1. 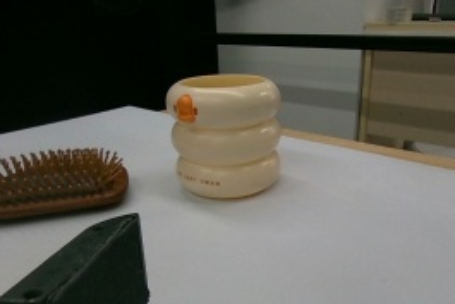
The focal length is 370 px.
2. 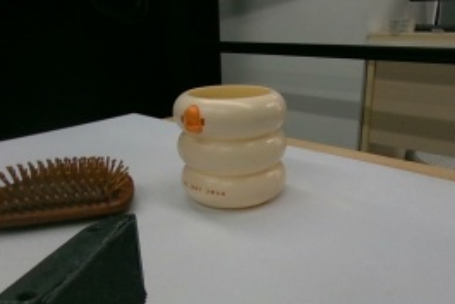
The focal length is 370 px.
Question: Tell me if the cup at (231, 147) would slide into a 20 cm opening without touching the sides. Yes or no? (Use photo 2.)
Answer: yes

